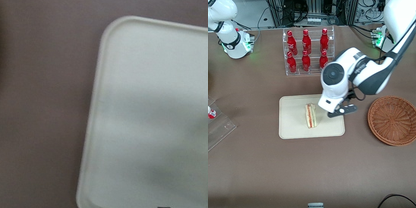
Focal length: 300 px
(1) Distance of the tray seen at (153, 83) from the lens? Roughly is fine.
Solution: I'd say 347 mm.
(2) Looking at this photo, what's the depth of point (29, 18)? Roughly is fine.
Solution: The camera is 353 mm from point (29, 18).
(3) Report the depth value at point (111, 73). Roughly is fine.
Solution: That's 352 mm.
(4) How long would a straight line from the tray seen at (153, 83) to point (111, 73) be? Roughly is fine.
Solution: Around 51 mm, point to point.
